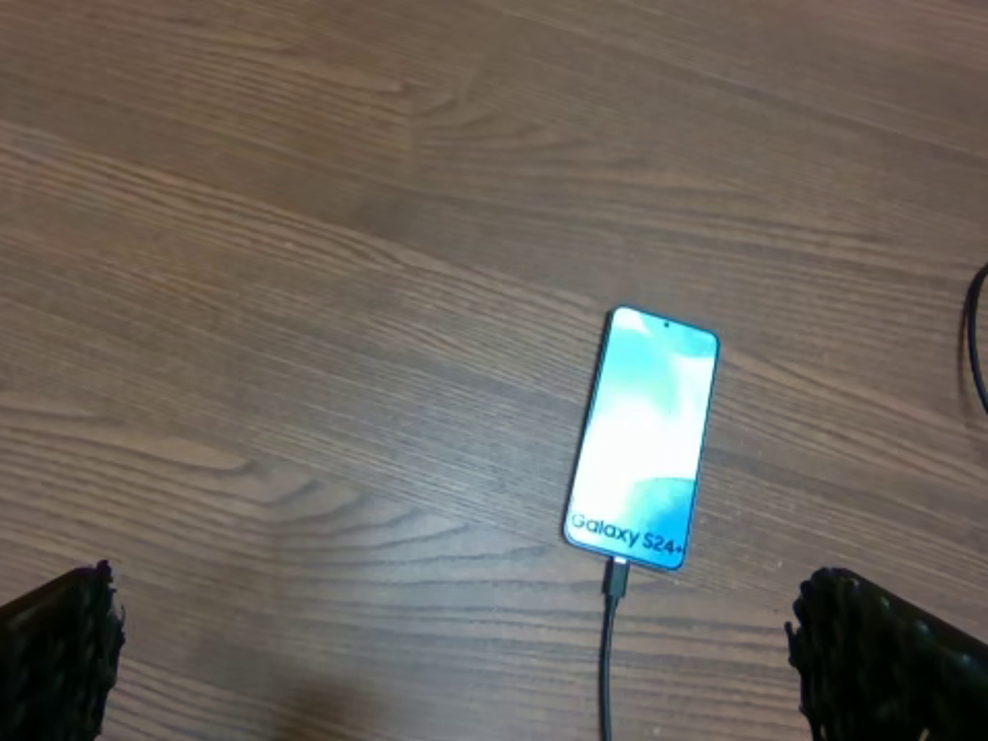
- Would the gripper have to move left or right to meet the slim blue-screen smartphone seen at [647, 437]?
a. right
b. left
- a.
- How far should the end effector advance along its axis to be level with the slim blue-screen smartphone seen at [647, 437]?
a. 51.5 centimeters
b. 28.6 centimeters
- b.
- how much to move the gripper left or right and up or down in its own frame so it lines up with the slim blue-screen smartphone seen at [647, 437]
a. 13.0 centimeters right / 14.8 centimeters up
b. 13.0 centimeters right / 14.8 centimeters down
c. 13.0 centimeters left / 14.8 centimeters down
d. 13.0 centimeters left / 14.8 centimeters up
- b.
